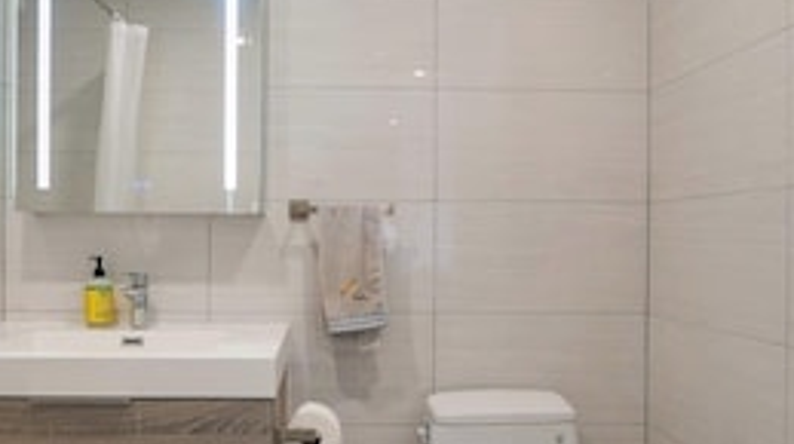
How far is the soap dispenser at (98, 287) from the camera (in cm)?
177.1
